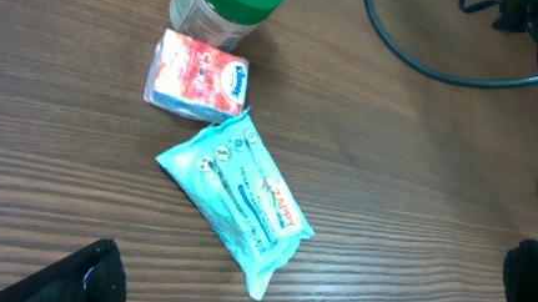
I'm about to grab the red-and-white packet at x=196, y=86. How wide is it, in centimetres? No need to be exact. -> Roughly 7 centimetres.
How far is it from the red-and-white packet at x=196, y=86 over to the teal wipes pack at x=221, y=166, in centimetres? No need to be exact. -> Roughly 6 centimetres.
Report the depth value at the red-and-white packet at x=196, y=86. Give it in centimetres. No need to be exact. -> Roughly 30 centimetres.
